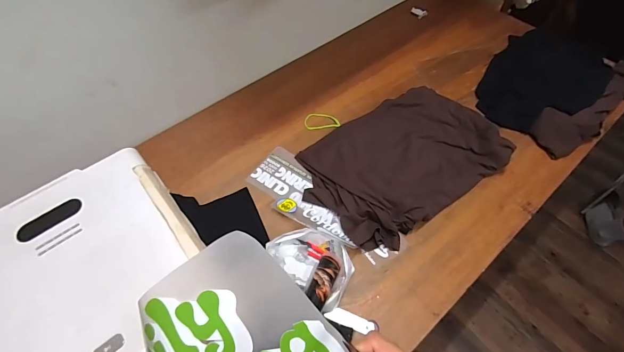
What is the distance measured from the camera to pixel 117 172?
724 mm

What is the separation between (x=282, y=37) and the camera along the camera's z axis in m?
1.226

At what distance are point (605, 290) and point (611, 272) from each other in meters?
0.086

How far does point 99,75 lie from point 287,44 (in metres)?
0.642

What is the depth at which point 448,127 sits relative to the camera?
95.9cm

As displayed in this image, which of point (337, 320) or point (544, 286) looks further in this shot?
point (544, 286)

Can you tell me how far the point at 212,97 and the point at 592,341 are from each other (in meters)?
1.844

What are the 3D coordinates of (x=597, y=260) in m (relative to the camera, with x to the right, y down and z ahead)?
(1.300, 0.385, 1.496)

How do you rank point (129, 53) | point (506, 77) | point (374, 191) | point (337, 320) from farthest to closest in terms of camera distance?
point (506, 77), point (129, 53), point (374, 191), point (337, 320)

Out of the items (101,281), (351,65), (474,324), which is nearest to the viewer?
(101,281)

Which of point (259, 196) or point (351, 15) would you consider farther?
point (351, 15)

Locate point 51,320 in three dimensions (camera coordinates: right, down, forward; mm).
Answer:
(-443, 246, 558)

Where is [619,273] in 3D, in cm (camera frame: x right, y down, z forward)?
(135.3, 42.8, 144.5)

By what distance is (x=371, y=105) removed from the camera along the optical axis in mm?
1075

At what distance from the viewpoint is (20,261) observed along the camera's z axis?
615 mm

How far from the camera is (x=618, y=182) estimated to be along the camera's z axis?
5.367ft

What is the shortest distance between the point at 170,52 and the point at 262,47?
1.082ft

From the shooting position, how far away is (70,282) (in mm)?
593

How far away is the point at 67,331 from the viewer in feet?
1.787

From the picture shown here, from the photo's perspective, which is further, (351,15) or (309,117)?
(351,15)

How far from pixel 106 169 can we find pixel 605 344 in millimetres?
1967

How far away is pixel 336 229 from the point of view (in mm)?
823

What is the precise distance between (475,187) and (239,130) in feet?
2.320
